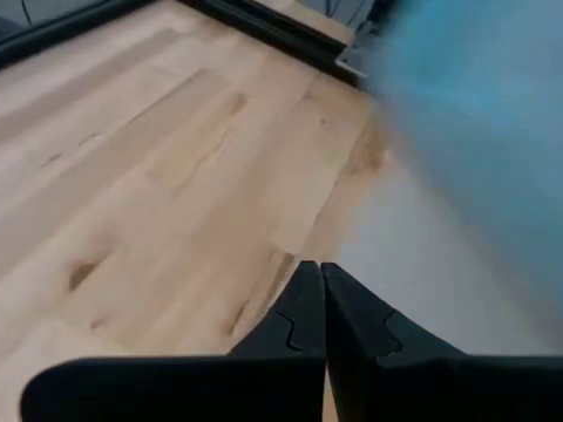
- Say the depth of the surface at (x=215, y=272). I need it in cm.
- 31.9 cm
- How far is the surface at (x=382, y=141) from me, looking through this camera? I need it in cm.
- 50.6 cm
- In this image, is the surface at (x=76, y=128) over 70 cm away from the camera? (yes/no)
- No
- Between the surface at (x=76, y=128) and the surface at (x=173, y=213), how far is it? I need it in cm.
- 13.8 cm
